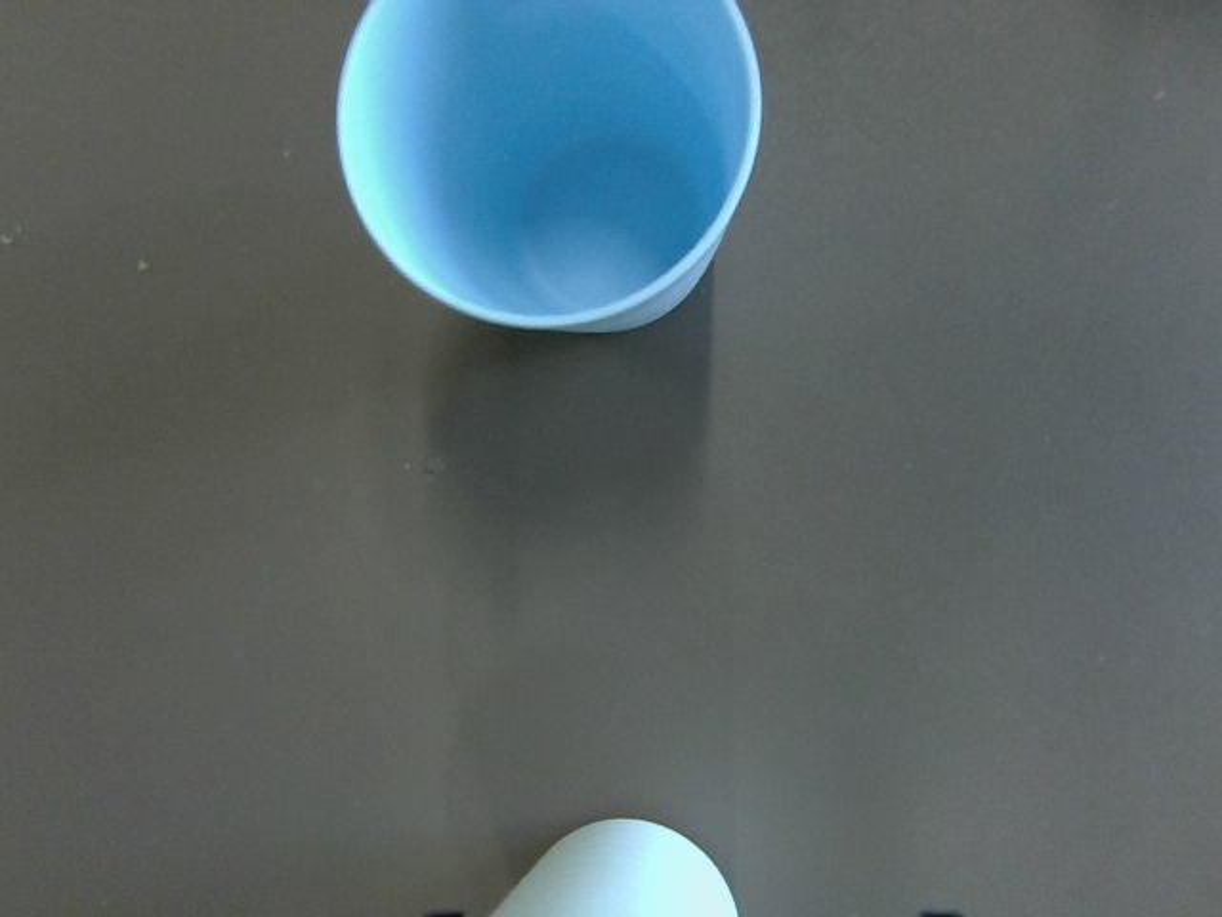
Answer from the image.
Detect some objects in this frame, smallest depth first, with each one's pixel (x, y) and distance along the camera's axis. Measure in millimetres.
white cylindrical object: [610, 868]; 199 mm
blue plastic cup: [579, 165]; 240 mm

